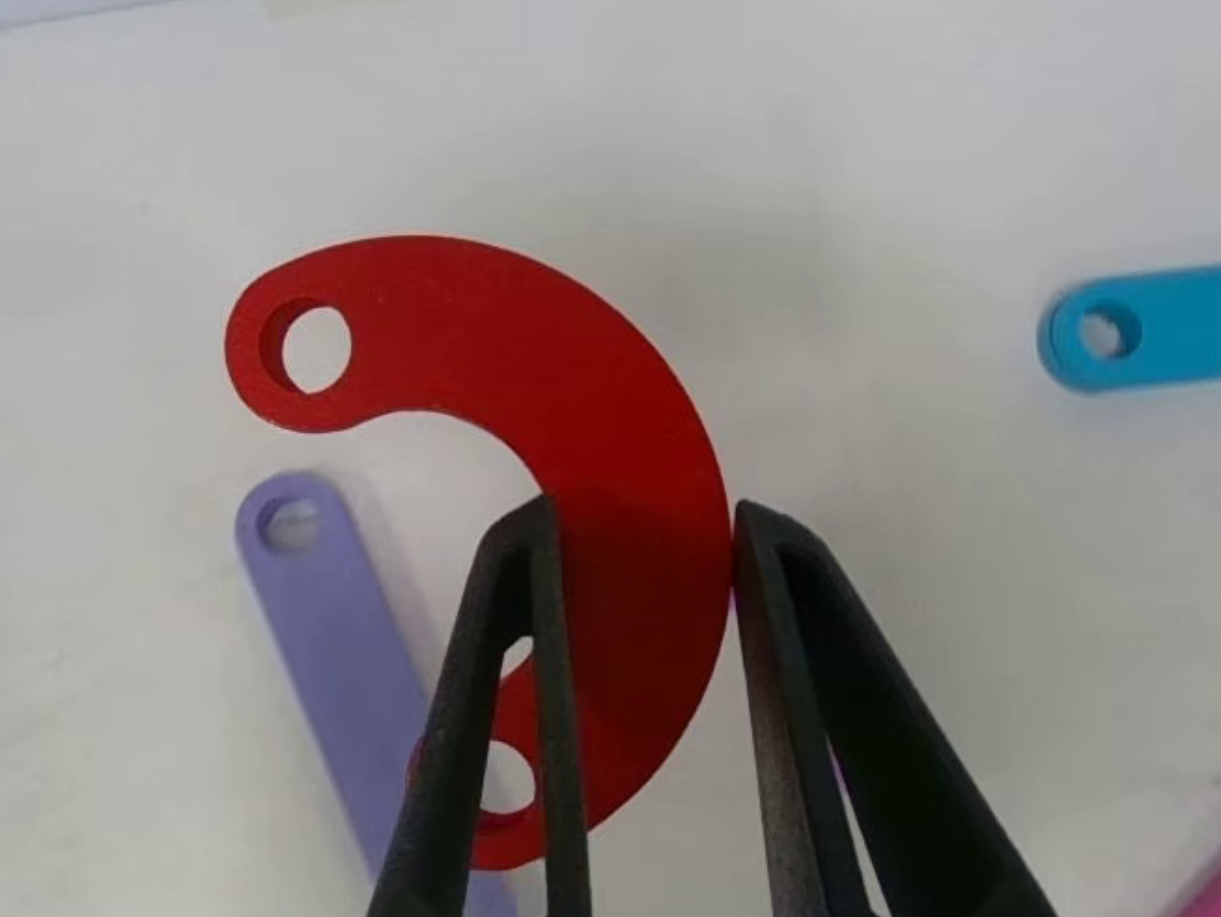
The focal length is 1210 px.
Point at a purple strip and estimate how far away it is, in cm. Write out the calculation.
Position in the image: (325, 622)
Edge pixels: (294, 687), (404, 640)
Span in pixels = sqrt((404 - 294)^2 + (687 - 640)^2) = 120 px
Actual span ≈ 1.9 cm
Depth = focal length * actual span / span in pixels = 1210 * 1.9 / 120 = 19.2 cm
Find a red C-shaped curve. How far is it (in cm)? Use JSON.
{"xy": [540, 378], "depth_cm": 13.5}
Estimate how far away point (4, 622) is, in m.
0.202
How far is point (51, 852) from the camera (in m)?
0.196
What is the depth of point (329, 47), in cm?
21.7
